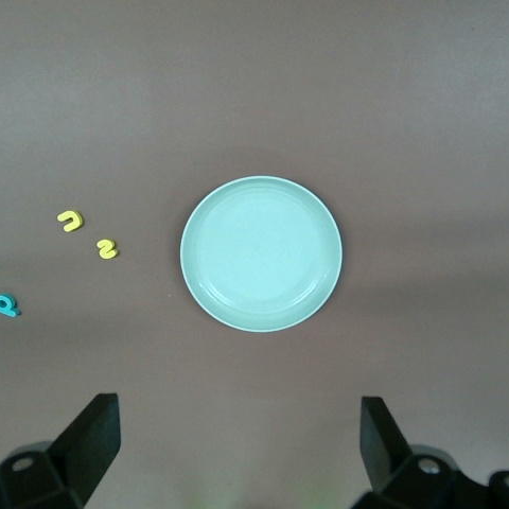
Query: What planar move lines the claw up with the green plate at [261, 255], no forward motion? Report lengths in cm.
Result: right by 0.2 cm, up by 1.9 cm
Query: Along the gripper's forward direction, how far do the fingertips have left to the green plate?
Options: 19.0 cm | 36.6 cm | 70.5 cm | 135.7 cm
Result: 36.6 cm
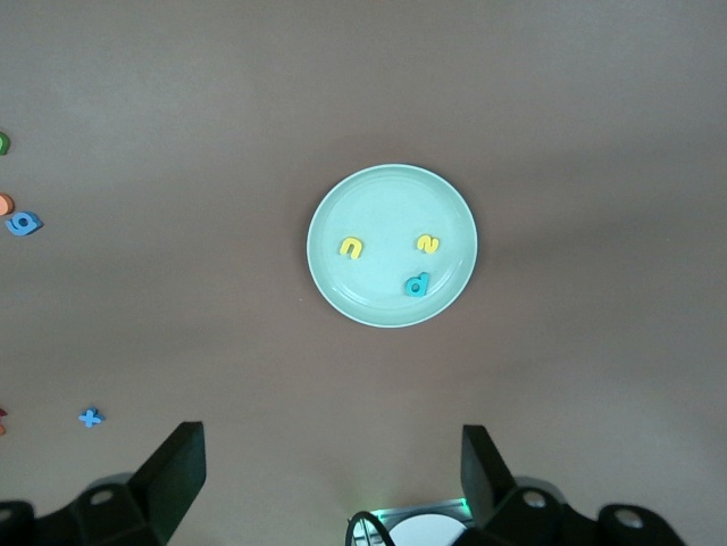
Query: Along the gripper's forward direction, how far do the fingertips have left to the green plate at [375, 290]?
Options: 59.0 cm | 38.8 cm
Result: 38.8 cm
